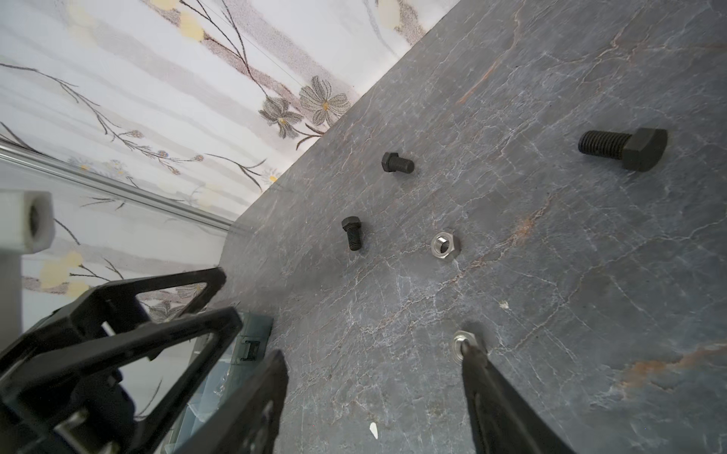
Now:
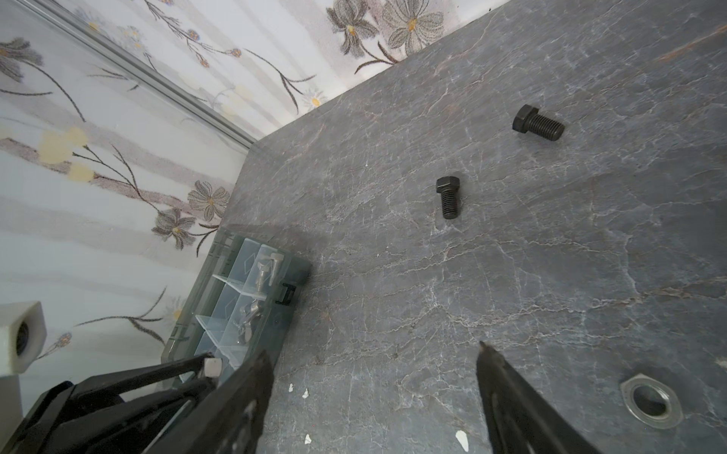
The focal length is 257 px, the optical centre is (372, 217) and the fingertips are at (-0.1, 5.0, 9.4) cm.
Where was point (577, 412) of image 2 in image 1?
[436, 376]
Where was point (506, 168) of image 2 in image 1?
[387, 200]
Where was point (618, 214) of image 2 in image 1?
[446, 216]
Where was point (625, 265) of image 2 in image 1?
[452, 252]
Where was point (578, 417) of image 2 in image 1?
[436, 379]
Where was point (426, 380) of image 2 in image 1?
[350, 389]
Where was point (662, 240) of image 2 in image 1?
[468, 228]
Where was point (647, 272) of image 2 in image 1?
[463, 254]
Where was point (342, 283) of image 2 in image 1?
[294, 327]
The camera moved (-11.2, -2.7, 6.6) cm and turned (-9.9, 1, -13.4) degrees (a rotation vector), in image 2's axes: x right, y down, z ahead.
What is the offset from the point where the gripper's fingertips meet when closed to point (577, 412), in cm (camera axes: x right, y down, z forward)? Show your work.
In image 1: (436, 376)
Lens distortion: small
Without the rotation = (436, 376) rotated by (9.9, -1, 13.4) degrees = (396, 329)
Shift in x = 396 - 577 = -181 px
Pixels from centre = 396 - 372 = 24 px
Depth = (focal length * move right - pixels from centre * move ahead) / shift = (257 * (-11.2) - 24 * 6.6) / (-181) = (-2878.4 - 158.4) / (-181) = -3036.8 / (-181) = 16.8 cm
Right of the camera ≈ 13.4 cm
Down from the camera ≈ 12.0 cm
From the fingertips = (right, down, depth) - fingertips = (13.4, 12.0, 16.8) - (-0.1, 5.0, 9.4) = (13.5, 7.0, 7.4) cm
Would closing now pinch that exact spot? no
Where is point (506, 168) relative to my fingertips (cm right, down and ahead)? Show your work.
In image 1: (387, 200)
Lens distortion: small
Without the rotation = (387, 200) rotated by (9.9, -1, 13.4) degrees = (392, 158)
Shift in x = 392 - 506 = -114 px
Pixels from centre = 392 - 372 = 20 px
Depth = (focal length * move right - pixels from centre * move ahead) / shift = (257 * (-11.2) - 20 * 6.6) / (-114) = (-2878.4 - 132) / (-114) = -3010.4 / (-114) = 26.4 cm
Right of the camera ≈ 13.6 cm
Down from the camera ≈ -4.7 cm
From the fingertips = (right, down, depth) - fingertips = (13.6, -4.7, 26.4) - (-0.1, 5.0, 9.4) = (13.7, -9.7, 17.0) cm
Would closing now pinch that exact spot? no
